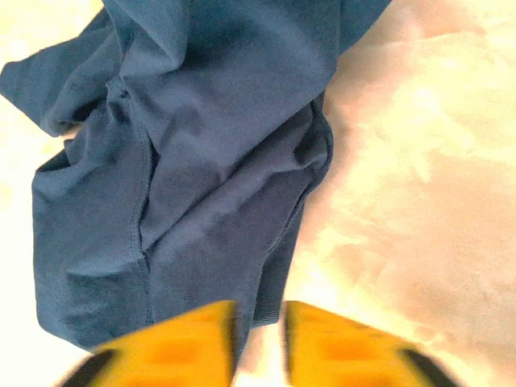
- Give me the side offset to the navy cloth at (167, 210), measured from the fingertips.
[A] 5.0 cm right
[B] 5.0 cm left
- B
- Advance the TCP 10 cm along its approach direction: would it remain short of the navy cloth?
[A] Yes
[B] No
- B
